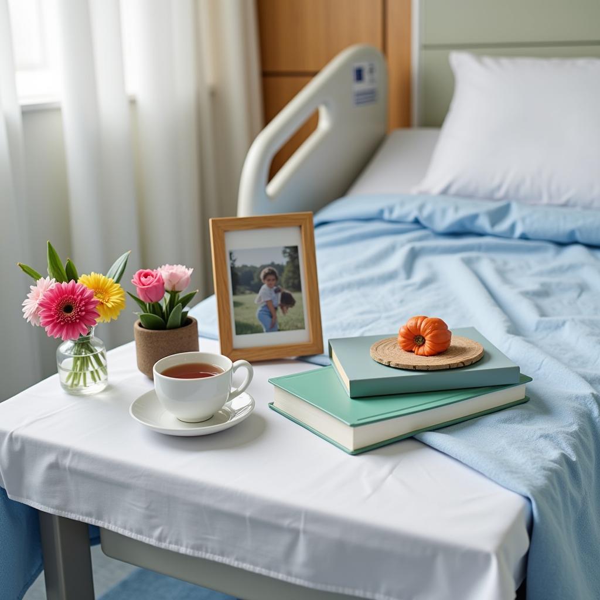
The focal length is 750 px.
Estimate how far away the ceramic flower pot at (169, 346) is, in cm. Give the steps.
Endpoints: (135, 347), (199, 347)
Real size ≈ 8.9 cm
Size in the image = 199 − 135 = 64 px
Distance from the camera = focal length × real size ÷ size in the image = 750 × 8.9 ÷ 64 = 104.3 cm
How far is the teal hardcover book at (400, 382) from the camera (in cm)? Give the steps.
Endpoints: (335, 370), (506, 355)
Real size ≈ 20.5 cm
Size in the image = √((506 − 335)² + (370 − 355)²) = 172 px
Distance from the camera = focal length × real size ÷ size in the image = 750 × 20.5 ÷ 172 = 89.4 cm
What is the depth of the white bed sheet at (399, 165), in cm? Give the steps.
Endpoints: (348, 194), (439, 130)
Real size ≈ 32.2 cm
Size in the image = √((439 − 348)² + (194 − 130)²) = 111 px
Distance from the camera = focal length × real size ÷ size in the image = 750 × 32.2 ÷ 111 = 217.6 cm
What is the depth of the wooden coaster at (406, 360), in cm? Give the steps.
Endpoints: (370, 355), (483, 352)
Real size ≈ 14.1 cm
Size in the image = √((483 − 370)² + (355 − 352)²) = 113 px
Distance from the camera = focal length × real size ÷ size in the image = 750 × 14.1 ÷ 113 = 93.6 cm
